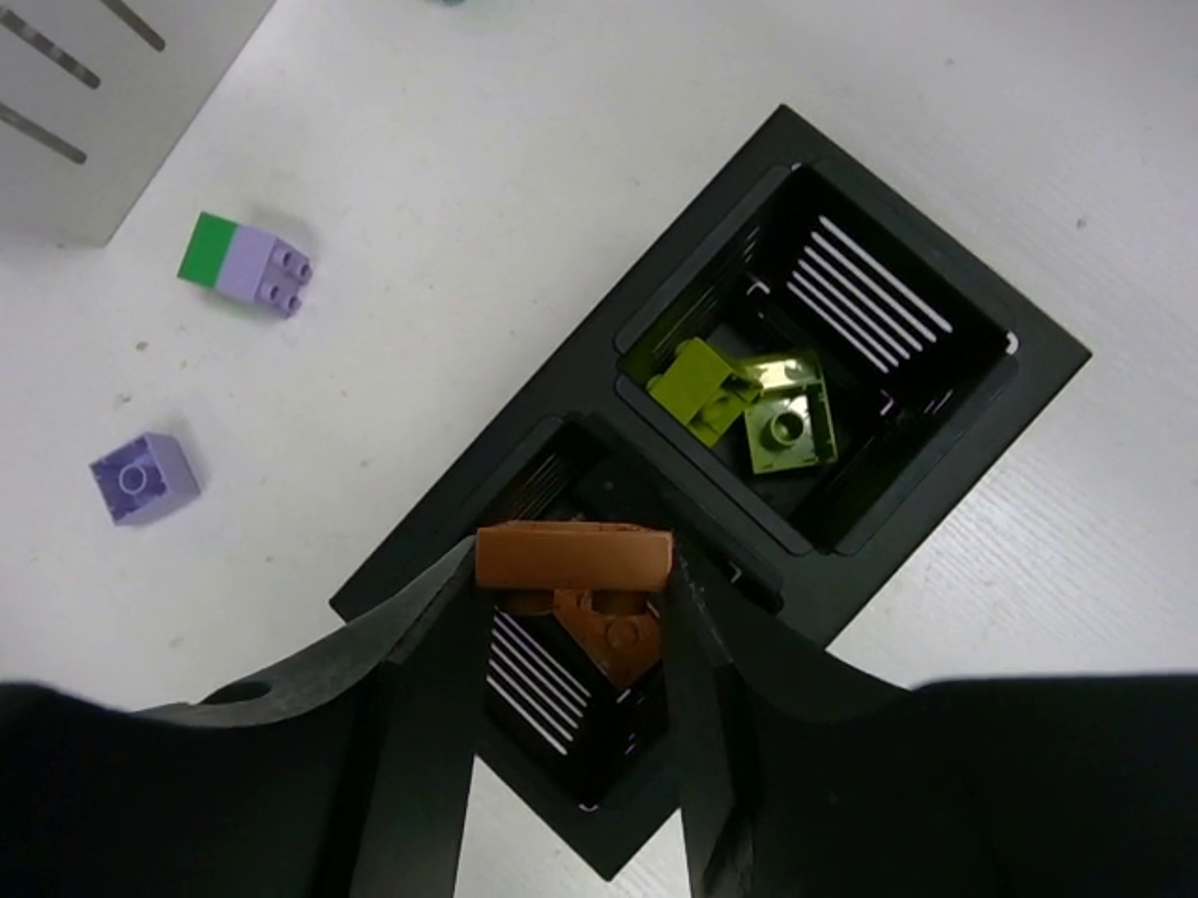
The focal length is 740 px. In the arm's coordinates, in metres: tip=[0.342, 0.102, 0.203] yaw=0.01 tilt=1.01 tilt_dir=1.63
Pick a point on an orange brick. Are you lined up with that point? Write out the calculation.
Orange brick: at (620, 633)
Going straight down, the gripper lands at: (576, 550)
Error right in the image ≈ -0.002 m
Error up in the image ≈ -0.032 m
Image right, in the arm's axes = (cos(yaw), sin(yaw)) = (cos(0.01), sin(0.01)) = (1.000, 0.010)
Image up, in the arm's axes = (-sin(yaw), cos(yaw)) = (-0.010, 1.000)
Move = error right × image right + error up × image up = -0.002 × (1.000, 0.010) + (-0.032) × (-0.010, 1.000) = (-0.002, -0.032) m
Goal = tip + move = (0.342, 0.102) + (-0.002, -0.032) = (0.340, 0.070) m
Length of the move = √((-0.002)² + (-0.032)²) = 0.032 m
Lined up (within 0.02 m)? 0.032 ≥ 0.02, so no
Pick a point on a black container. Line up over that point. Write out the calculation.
Black container: at (974, 375)
Going straight down, the gripper lands at: (576, 550)
Error right in the image ≈ 0.102 m
Error up in the image ≈ 0.046 m
Image right, in the arm's axes = (cos(yaw), sin(yaw)) = (cos(0.01), sin(0.01)) = (1.000, 0.010)
Image up, in the arm's axes = (-sin(yaw), cos(yaw)) = (-0.010, 1.000)
Move = error right × image right + error up × image up = 0.102 × (1.000, 0.010) + 0.046 × (-0.010, 1.000) = (0.102, 0.047) m
Goal = tip + move = (0.342, 0.102) + (0.102, 0.047) = (0.444, 0.149) m
Length of the move = √(0.102² + 0.047²) = 0.112 m
Lined up to begin with (within 0.02 m)? 0.112 ≥ 0.02, so no
